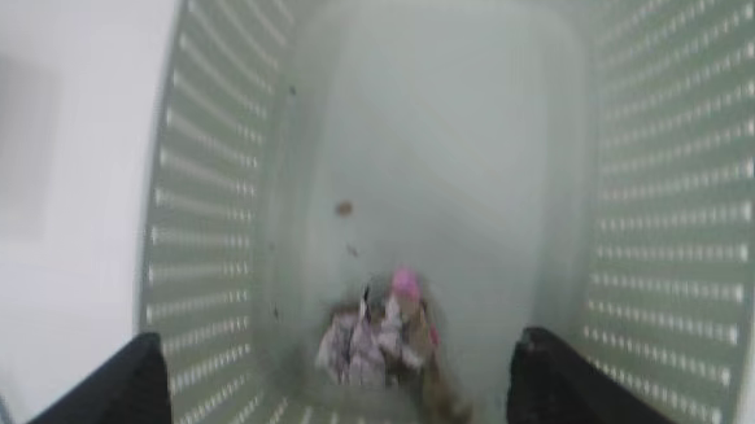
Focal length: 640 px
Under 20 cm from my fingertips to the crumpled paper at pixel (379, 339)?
Yes
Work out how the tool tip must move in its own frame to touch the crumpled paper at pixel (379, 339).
Right 1.7 cm, down 6.7 cm and forward 9.7 cm
